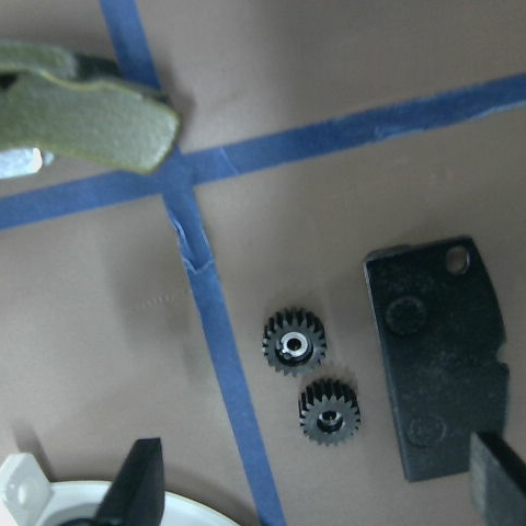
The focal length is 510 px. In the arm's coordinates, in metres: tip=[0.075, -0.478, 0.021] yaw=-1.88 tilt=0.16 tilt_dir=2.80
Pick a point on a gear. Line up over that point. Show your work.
Gear: at (330, 415)
Going straight down, the gripper lands at: (309, 411)
Gap right in the picture ≈ 0.008 m
Gap up in the picture ≈ -0.004 m
Picture right, in the arm's axes = (cos(yaw), sin(yaw)) = (cos(-1.88), sin(-1.88)) = (-0.304, -0.953)
Picture up, in the arm's axes = (-sin(yaw), cos(yaw)) = (0.953, -0.304)
Move = gap right × picture right + gap up × picture up = 0.008 × (-0.304, -0.953) + (-0.004) × (0.953, -0.304) = (-0.006, -0.006) m
Target = tip + move = (0.075, -0.478) + (-0.006, -0.006) = (0.069, -0.484) m
Length of the move = √((-0.006)² + (-0.006)²) = 0.008 m
Lined up before moving (within 0.02 m)? 0.008 < 0.02, so yes
